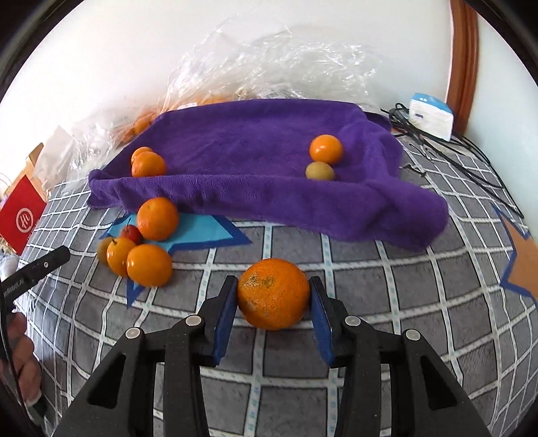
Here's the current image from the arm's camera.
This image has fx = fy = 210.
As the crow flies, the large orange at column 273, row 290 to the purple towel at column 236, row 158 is 7 in.
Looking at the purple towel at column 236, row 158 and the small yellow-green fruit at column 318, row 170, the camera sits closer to the small yellow-green fruit.
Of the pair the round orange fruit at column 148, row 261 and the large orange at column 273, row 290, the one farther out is the round orange fruit.
